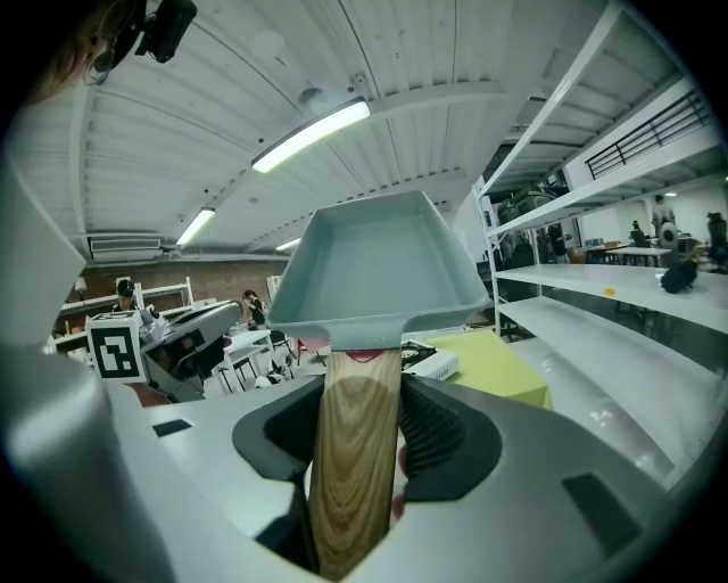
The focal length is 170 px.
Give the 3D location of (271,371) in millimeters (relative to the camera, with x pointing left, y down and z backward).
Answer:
(1109, 952, -1778)

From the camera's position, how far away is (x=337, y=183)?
2651 mm

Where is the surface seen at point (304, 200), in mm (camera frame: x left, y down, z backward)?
(1158, -1705, -2953)

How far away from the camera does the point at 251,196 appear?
2280 mm

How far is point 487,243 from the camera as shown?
62.65 inches

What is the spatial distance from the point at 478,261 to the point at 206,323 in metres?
5.39

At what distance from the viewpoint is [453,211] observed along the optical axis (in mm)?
4367

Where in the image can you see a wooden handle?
(354, 457)

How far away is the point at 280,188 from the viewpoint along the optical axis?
91.70 inches

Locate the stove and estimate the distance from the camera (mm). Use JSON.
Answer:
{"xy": [431, 361], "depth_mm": 648}

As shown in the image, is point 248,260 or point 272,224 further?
point 248,260

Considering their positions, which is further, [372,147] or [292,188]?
[292,188]

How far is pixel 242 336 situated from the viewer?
2.23 m

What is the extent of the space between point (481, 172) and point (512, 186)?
1552 mm

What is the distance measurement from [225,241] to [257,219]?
56.72 inches

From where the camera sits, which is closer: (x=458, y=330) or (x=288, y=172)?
(x=288, y=172)

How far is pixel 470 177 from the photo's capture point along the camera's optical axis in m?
2.63

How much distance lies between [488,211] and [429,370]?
5.42 metres

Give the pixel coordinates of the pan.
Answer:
[375,268]

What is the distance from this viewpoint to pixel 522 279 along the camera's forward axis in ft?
3.48
